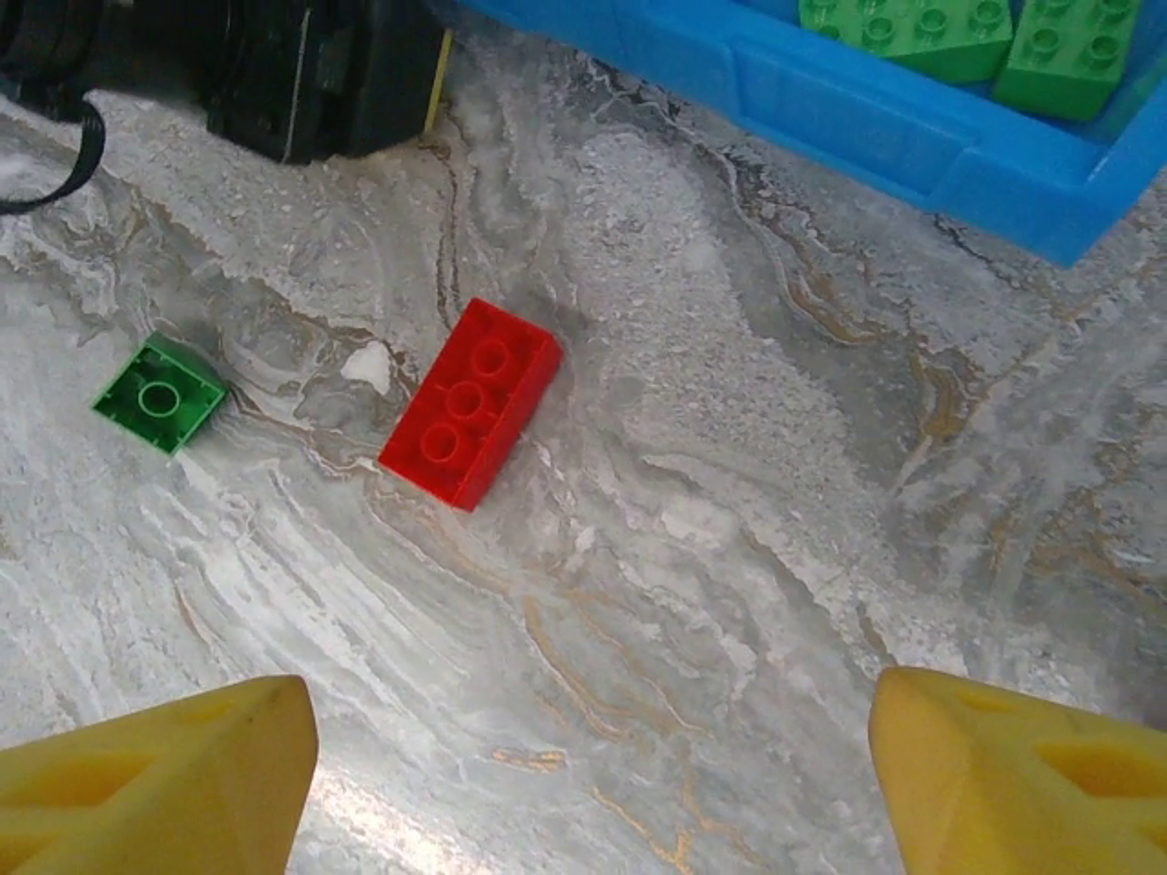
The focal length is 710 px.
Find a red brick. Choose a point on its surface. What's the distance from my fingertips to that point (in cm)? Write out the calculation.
Where the fingertips would meet: pixel (594, 707), depth ≈ 9.3 cm
Red brick: pixel (471, 401), depth ≈ 23.5 cm
Ahead = object depth - fingertip depth = 23.5 - 9.3 = 14.2 cm
Right of the fingertips ≈ -3.9 cm
Down from the fingertips ≈ -4.7 cm
Straight-line distance = sqrt(ahead^2 + right^2 + down^2) = sqrt(14.2^2 + (-3.9)^2 + (-4.7)^2) = 15.5 cm
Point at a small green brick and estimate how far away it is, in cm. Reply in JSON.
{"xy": [159, 392], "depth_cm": 26.2}
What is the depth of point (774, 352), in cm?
23.7
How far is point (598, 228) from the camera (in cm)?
26.0
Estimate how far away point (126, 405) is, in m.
0.26
